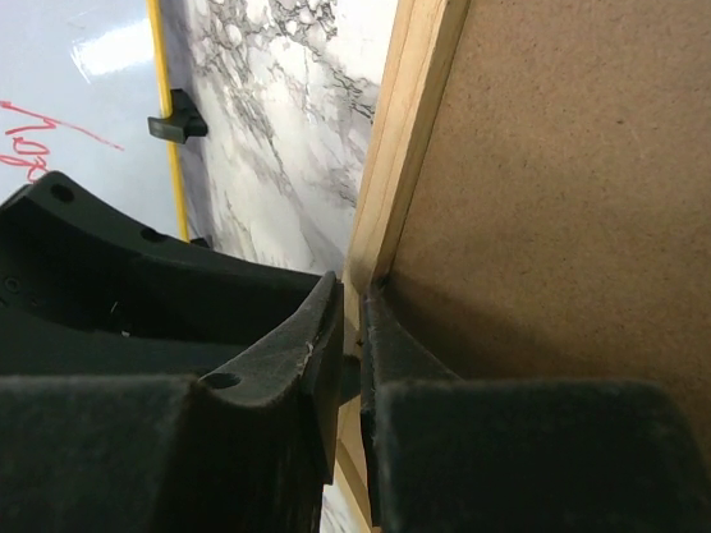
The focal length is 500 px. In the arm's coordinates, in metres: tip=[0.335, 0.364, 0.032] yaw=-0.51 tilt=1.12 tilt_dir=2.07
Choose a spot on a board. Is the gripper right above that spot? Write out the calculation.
Board: pixel (59, 78)
Where the gripper would land: (399, 283)
Gap right in the image ≈ -0.317 m
Gap up in the image ≈ 0.051 m
Image right, in the arm's axes = (cos(yaw), sin(yaw)) = (cos(-0.51), sin(-0.51)) = (0.873, -0.488)
Image up, in the arm's axes = (-sin(yaw), cos(yaw)) = (0.488, 0.873)
Move = gap right · image right + gap up · image up = -0.317 · (0.873, -0.488) + 0.051 · (0.488, 0.873) = (-0.252, 0.199) m
Goal = tip + move = (0.335, 0.364) + (-0.252, 0.199) = (0.083, 0.563) m
Distance to move = √((-0.252)² + 0.199²) = 0.321 m
Lined up (within 0.02 m)? 0.321 ≥ 0.02, so no
